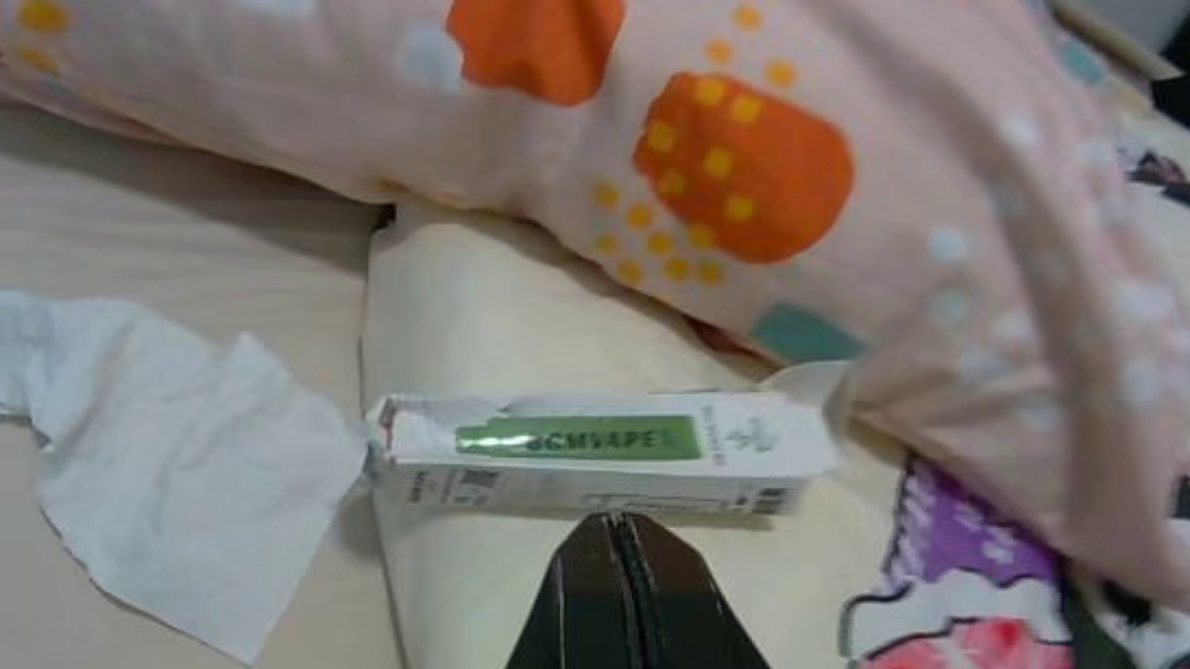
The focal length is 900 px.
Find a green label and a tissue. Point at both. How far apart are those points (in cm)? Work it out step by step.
Green label: pixel (596, 454), depth ~ 27.3 cm
Tissue: pixel (151, 449), depth ~ 29.6 cm
Offset across the image ~ 14.6 cm
Depth offset = 29.6 - 27.3 = 2.3 cm
Distance = sqrt(offset across the image**2 + depth offset**2) = sqrt(14.6**2 + 2.3**2) = 14.8 cm
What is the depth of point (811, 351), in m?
0.32
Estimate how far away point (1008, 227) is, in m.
0.30
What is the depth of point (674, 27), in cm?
29.6
